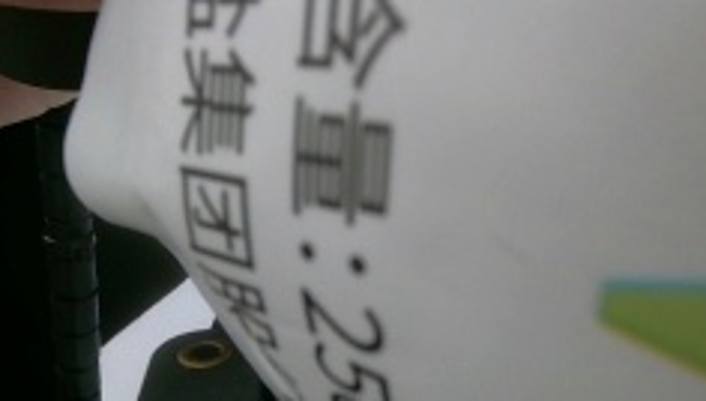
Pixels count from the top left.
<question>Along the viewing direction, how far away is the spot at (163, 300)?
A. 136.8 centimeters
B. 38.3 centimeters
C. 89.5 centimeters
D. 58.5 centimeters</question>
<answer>B</answer>
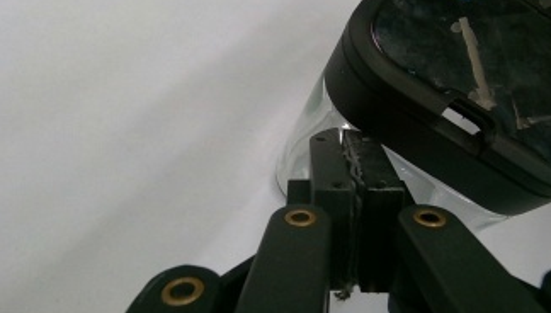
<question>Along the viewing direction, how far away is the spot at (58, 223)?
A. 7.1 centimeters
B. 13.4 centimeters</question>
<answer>B</answer>
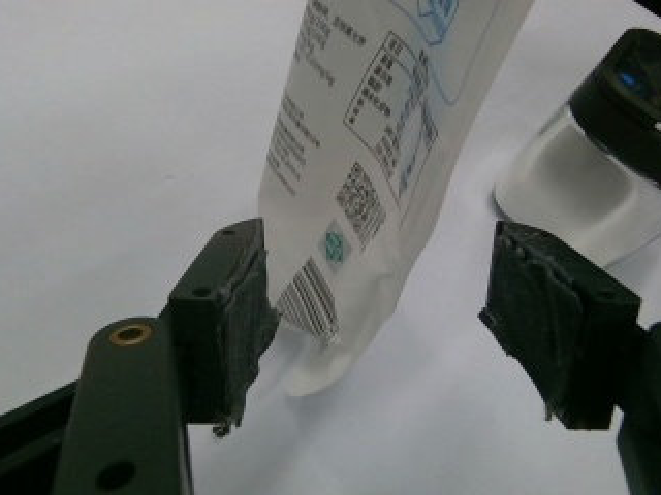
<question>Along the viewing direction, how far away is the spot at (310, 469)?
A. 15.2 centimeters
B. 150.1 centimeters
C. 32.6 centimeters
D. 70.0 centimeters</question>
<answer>A</answer>
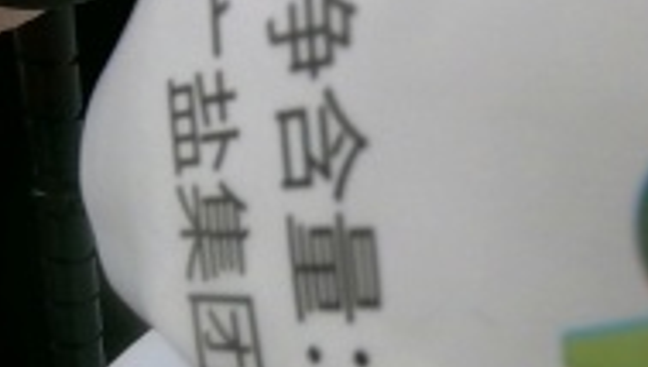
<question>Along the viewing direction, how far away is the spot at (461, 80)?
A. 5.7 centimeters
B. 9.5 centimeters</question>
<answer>A</answer>
